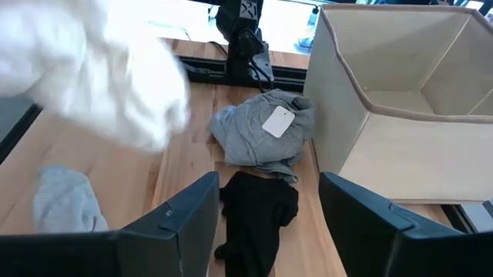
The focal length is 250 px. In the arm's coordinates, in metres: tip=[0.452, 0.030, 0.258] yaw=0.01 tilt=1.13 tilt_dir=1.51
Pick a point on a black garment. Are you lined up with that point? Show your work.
Black garment: at (258, 211)
Spot straight below the gripper: below the picture
Offset right in the picture ≈ 0.030 m
Offset up in the picture ≈ 0.095 m
Picture right, in the arm's axes = (cos(yaw), sin(yaw)) = (cos(0.01), sin(0.01)) = (1.000, 0.010)
Picture up, in the arm's axes = (-sin(yaw), cos(yaw)) = (-0.010, 1.000)
Move = offset right × picture right + offset up × picture up = 0.030 × (1.000, 0.010) + 0.095 × (-0.010, 1.000) = (0.029, 0.095) m
Goal = tip + move = (0.452, 0.030) + (0.029, 0.095) = (0.481, 0.125) m
Distance to move = √(0.029² + 0.095²) = 0.099 m
Lined up (within 0.02 m)? 0.099 ≥ 0.02, so no
